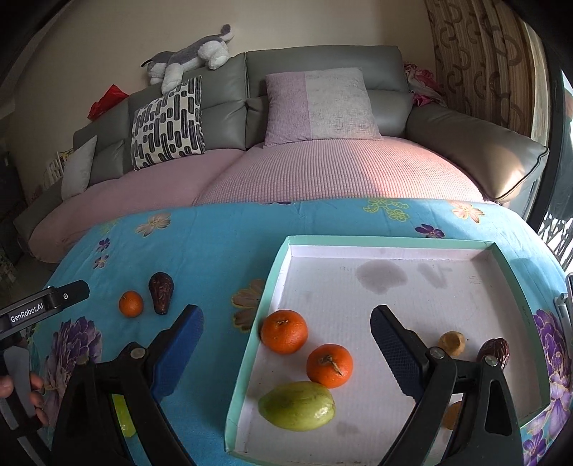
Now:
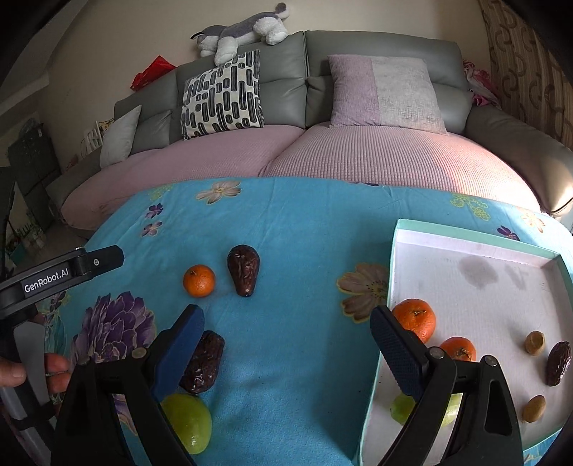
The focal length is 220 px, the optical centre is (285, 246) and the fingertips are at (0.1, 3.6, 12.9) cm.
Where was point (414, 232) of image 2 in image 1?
[305, 246]
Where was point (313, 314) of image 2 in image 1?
[209, 326]
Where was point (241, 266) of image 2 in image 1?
[157, 290]
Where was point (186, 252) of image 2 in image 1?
[124, 281]
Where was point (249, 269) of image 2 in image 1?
[162, 292]
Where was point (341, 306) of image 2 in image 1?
[232, 319]
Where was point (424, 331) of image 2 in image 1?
[289, 339]
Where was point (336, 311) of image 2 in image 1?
[227, 323]
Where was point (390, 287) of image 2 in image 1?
[266, 301]
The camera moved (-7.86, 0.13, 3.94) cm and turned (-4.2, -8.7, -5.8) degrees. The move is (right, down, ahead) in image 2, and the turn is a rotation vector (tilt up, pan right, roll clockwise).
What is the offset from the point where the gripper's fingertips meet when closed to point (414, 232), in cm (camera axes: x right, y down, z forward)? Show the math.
Same point in image 1: (305, 246)
Lens distortion: too large to triangulate
Estimated depth ≈ 21.4 cm
Right of the camera ≈ 14.4 cm
Down from the camera ≈ -1.5 cm
From the fingertips = (right, down, depth) − fingertips = (14.4, -1.5, 21.4) − (0.1, 3.6, 12.9) = (14.3, -5.1, 8.5) cm
Is that point where the fingertips would close? no
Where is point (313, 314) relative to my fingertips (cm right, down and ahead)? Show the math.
Same point in image 1: (209, 326)
Lens distortion: too large to triangulate
Estimated depth ≈ 18.7 cm
Right of the camera ≈ 2.5 cm
Down from the camera ≈ 6.0 cm
From the fingertips = (right, down, depth) − fingertips = (2.5, 6.0, 18.7) − (0.1, 3.6, 12.9) = (2.4, 2.4, 5.8) cm
Is that point where the fingertips would close? no
